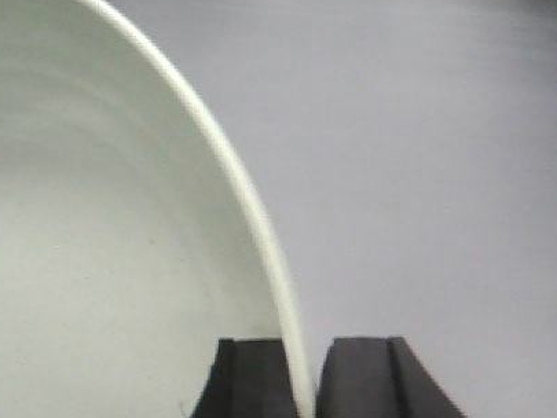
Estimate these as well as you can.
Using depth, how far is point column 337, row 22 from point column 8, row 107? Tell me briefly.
As the crow flies, point column 337, row 22 to point column 8, row 107 is 3.259 m.
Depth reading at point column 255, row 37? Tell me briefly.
Looking through the camera, point column 255, row 37 is about 3.108 m away.
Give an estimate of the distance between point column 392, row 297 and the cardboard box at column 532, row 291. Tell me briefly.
This image doesn't seem to have a cardboard box in it.
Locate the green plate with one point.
column 39, row 278
